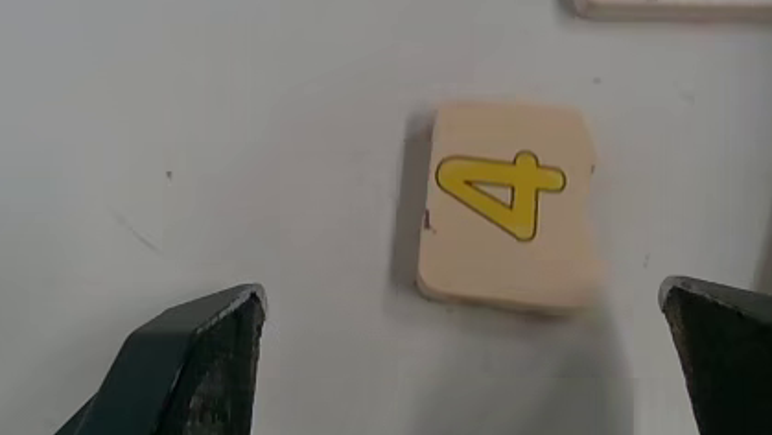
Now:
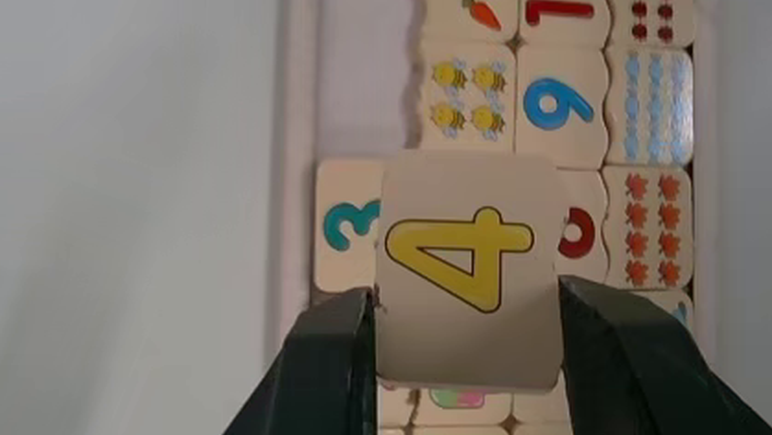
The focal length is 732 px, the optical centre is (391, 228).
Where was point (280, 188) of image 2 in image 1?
out of view
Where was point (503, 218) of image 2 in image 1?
moved
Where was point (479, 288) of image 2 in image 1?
moved
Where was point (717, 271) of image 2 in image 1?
out of view
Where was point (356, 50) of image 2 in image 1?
out of view
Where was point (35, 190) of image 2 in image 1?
out of view
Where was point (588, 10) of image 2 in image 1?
out of view
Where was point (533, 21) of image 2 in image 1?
out of view
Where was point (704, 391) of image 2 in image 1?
on the gripper
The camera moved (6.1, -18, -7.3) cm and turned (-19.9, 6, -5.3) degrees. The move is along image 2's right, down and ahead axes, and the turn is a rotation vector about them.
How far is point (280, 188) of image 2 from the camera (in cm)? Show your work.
Match in image 1: out of view, so can't triangulate
Depth ≈ 19.7 cm
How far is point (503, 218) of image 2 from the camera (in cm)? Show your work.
Match in image 1: it moved, so can't triangulate
Depth ≈ 10.2 cm
